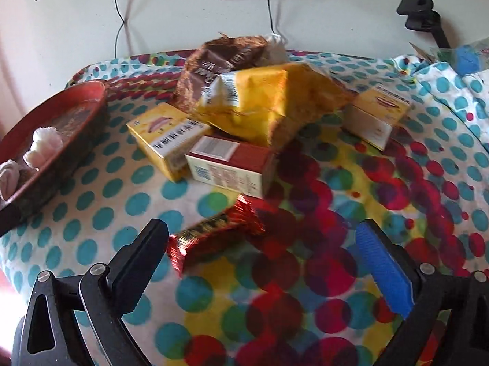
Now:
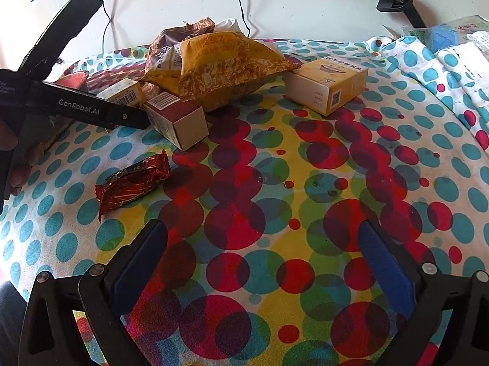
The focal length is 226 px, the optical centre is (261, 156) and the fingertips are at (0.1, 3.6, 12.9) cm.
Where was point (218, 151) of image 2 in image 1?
[295, 194]
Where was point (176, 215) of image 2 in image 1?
[272, 268]
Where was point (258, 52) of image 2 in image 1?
[322, 85]
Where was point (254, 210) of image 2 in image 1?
[345, 256]
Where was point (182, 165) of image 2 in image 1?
[263, 213]
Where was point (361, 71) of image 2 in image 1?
[410, 104]
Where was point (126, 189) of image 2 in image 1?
[208, 245]
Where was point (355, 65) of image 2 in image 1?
[402, 96]
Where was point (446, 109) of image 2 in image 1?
[475, 138]
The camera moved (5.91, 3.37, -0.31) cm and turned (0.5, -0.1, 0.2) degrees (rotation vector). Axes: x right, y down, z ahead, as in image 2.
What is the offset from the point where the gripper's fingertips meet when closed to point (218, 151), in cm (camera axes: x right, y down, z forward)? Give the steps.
Same point in image 1: (295, 194)
Lens distortion: small
With the camera's turn undone = (295, 194) rotated by (-0.5, 0.1, -0.2) degrees = (296, 196)
Disparity in x = 296 - 218 = 78 px
Pixels from centre = 296 - 261 = 35 px
Depth = (focal length * move right - pixels from centre * move ahead) / disparity = (226 * 5.91 - 35 * (-0.31)) / 78 = (1335.66 - (-10.85)) / 78 = 1346.51 / 78 = 17.3 cm
Right of the camera = (x - centre x) * depth / focal length = (218 - 261) * 17.3 / 226 = -3.3 cm
Down from the camera = (y - centre y) * depth / focal length = (151 - 156) * 17.3 / 226 = -0.4 cm
From the fingertips = (right, down, depth) - fingertips = (-3.3, -0.4, 17.3) - (0.1, 3.6, 12.9) = (-3.4, -4.0, 4.4) cm
Would the fingertips close on that exact spot? no
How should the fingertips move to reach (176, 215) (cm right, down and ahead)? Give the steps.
Same point in image 1: (272, 268)
Lens distortion: too large to triangulate
Estimated depth: about 12.9 cm
Right of the camera: about -5.3 cm
Down from the camera: about 3.7 cm
From the fingertips = (right, down, depth) - fingertips = (-5.3, 3.7, 12.9) - (0.1, 3.6, 12.9) = (-5.4, 0.1, 0.0) cm
Would the fingertips close on that exact spot? no
